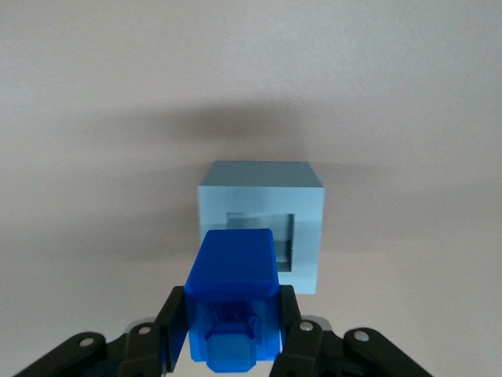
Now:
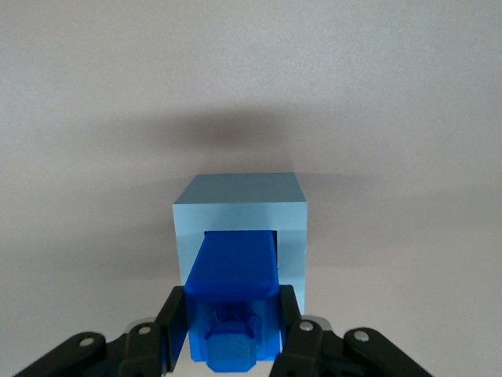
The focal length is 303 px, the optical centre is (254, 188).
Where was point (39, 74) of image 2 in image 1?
[65, 61]
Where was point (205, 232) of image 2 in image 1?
[228, 214]
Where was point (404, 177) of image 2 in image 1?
[412, 167]
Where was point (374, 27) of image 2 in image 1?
[388, 21]
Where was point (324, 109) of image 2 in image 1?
[338, 100]
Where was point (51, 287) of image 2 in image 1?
[70, 269]
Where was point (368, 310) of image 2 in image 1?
[374, 294]
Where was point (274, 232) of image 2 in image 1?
[292, 216]
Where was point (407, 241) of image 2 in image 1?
[414, 228]
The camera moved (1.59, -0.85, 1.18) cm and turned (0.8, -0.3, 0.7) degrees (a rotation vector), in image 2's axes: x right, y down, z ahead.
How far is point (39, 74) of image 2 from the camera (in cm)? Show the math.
Same point in image 1: (65, 61)
Lens distortion: small
With the camera's turn undone = (65, 61) rotated by (-0.8, 0.3, -0.7) degrees = (67, 69)
Shift in x = 67 - 39 = 28 px
Pixels from centre = 67 - 254 = -187 px
Depth = (focal length · move right - pixels from centre · move ahead) / shift = (303 · 1.59 - (-187) · 1.18) / 28 = (481.77 - (-220.66)) / 28 = 702.43 / 28 = 25.1 cm
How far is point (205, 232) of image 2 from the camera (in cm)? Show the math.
Same point in image 1: (228, 214)
Lens distortion: small
With the camera's turn undone = (228, 214) rotated by (-0.8, 0.3, -0.7) degrees = (230, 219)
Shift in x = 230 - 205 = 25 px
Pixels from centre = 230 - 254 = -24 px
Depth = (focal length · move right - pixels from centre · move ahead) / shift = (303 · 1.59 - (-24) · 1.18) / 25 = (481.77 - (-28.32)) / 25 = 510.09 / 25 = 20.4 cm
